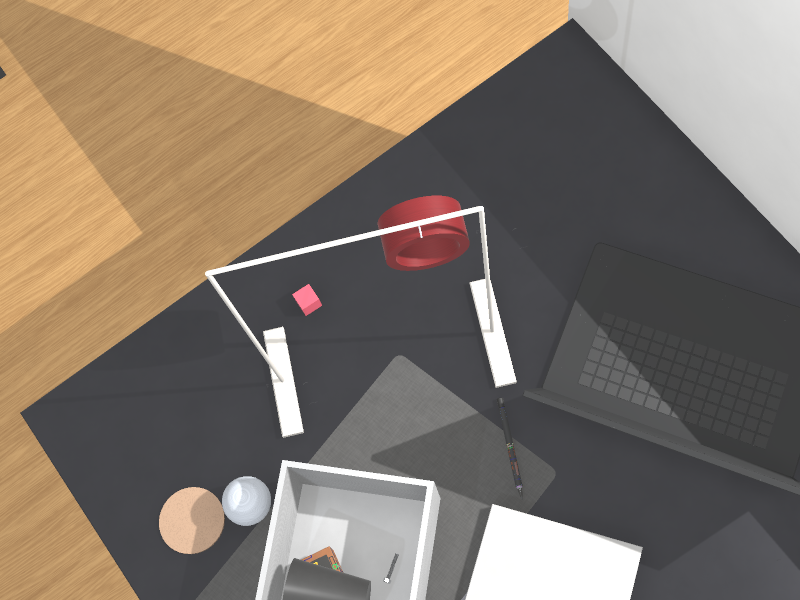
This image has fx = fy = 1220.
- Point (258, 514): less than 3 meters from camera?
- yes
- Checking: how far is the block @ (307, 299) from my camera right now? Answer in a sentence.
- From the look of it, the block @ (307, 299) is 1.76 meters from the camera.
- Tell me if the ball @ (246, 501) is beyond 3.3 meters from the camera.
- no
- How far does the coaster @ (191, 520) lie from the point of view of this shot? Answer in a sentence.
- Measured from the camera, the coaster @ (191, 520) is 1.69 meters away.
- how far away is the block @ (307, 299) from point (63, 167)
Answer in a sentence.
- Taking depth into account, point (63, 167) and the block @ (307, 299) are 1.16 meters apart.
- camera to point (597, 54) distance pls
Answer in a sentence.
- From where the picture was taken, point (597, 54) is about 1.88 meters away.
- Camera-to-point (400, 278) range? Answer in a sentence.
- From the viewpoint of this photo, point (400, 278) is 1.79 meters away.
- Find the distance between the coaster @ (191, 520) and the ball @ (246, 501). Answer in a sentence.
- The distance of the coaster @ (191, 520) from the ball @ (246, 501) is about 0.11 meters.
